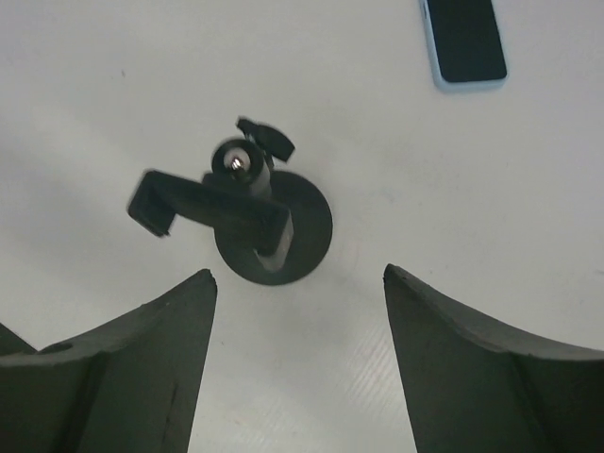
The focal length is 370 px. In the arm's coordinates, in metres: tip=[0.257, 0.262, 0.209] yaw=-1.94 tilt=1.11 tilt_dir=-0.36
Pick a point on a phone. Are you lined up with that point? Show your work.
Phone: pixel (462, 30)
Where the gripper would land, going straight down: (306, 299)
Offset right in the image ≈ 0.166 m
Offset up in the image ≈ 0.277 m
Image right, in the arm's axes = (cos(yaw), sin(yaw)) = (cos(-1.94), sin(-1.94)) = (-0.361, -0.933)
Image up, in the arm's axes = (-sin(yaw), cos(yaw)) = (0.933, -0.361)
Move = offset right * image right + offset up * image up = 0.166 * (-0.361, -0.933) + 0.277 * (0.933, -0.361) = (0.199, -0.255) m
New position = tip + move = (0.257, 0.262) + (0.199, -0.255) = (0.456, 0.007) m
Distance to move = sqrt(0.199^2 + (-0.255)^2) = 0.323 m
Lined up (within 0.02 m)? 0.323 >= 0.02, so no
